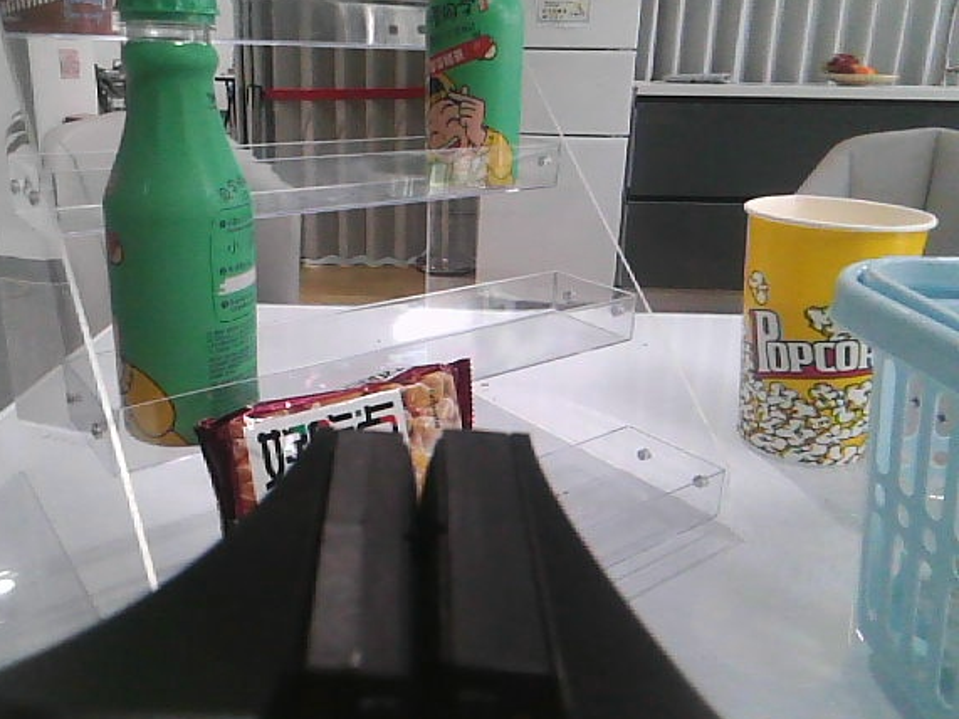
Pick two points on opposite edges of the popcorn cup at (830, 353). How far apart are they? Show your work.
Real size ≈ 19.6 cm
Edges: (822, 463), (842, 199)
Size in pixels = √((842 − 822)² + (463 − 199)²) = 265 px
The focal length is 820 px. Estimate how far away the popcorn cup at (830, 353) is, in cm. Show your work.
Distance = focal length × real size / size in pixels = 820 × 19.6 / 265 = 60.6 cm
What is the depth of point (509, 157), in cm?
55.2
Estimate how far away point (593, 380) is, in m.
0.746
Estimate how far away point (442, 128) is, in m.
0.545
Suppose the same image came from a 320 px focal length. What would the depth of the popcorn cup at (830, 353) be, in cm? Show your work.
Distance = focal length × real size / size in pixels = 320 × 19.6 / 265 = 23.7 cm
